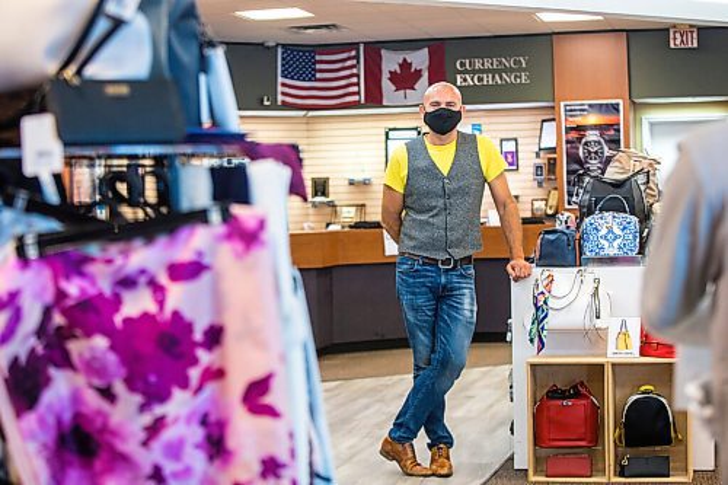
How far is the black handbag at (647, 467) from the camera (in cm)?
553.9
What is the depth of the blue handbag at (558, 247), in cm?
577.0
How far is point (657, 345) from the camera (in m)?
5.531
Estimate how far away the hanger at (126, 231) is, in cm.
187.3
